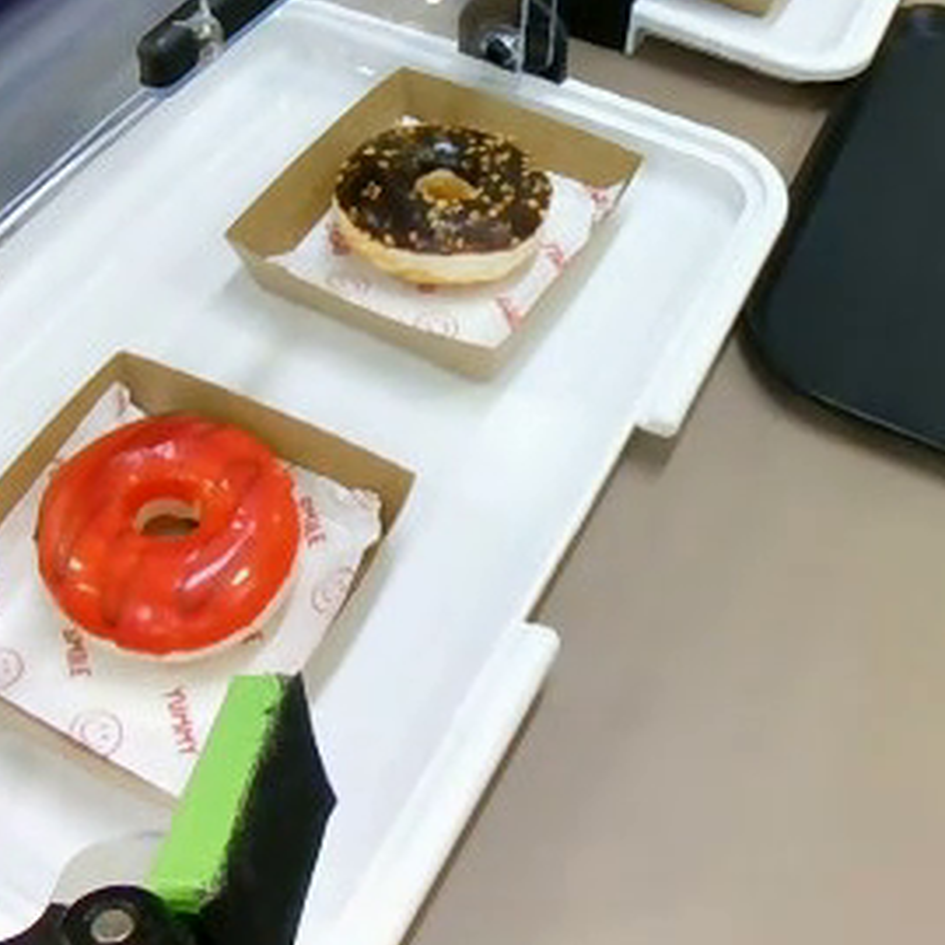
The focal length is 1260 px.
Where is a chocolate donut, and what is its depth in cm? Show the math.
Position in the image: (442, 204)
Opposite edges: (334, 203), (551, 203)
Apparent span = 551 - 334 = 217 px
Physical span ~ 9.5 cm
Depth = focal length * physical span / apparent span = 1260 * 9.5 / 217 = 55.2 cm
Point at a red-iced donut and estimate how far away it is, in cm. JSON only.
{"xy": [148, 582], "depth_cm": 39.1}
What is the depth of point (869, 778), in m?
0.41
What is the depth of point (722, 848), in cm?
39.1
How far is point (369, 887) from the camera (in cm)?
35.2
